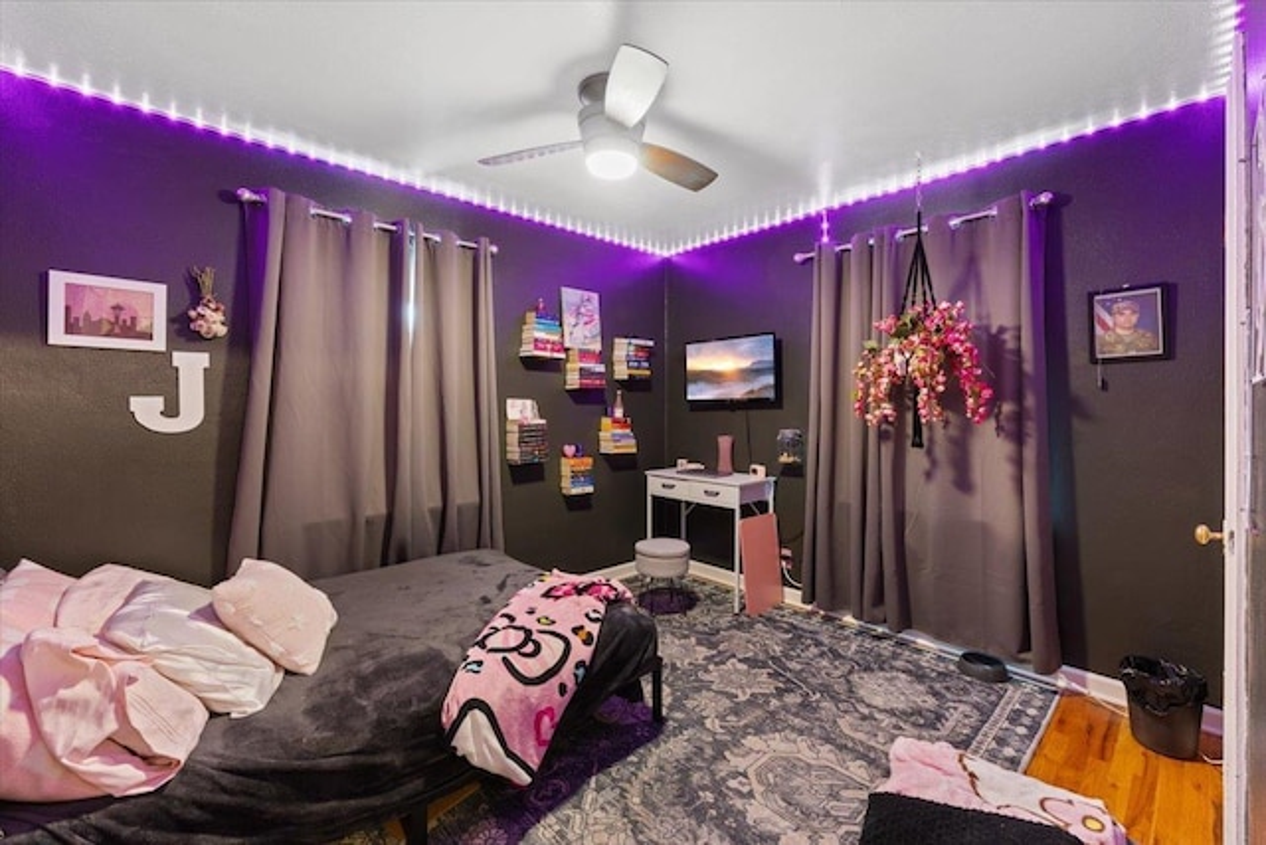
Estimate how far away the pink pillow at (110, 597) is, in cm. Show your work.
Edge pixels: (55, 625), (172, 579)
Physical size ≈ 37.9 cm
Apparent size = sqrt((172 - 55)^2 + (625 - 579)^2) = 126 px
Focal length ≈ 540 px
Distance from the camera = focal length * physical size / apparent size = 540 * 37.9 / 126 = 162.4 cm
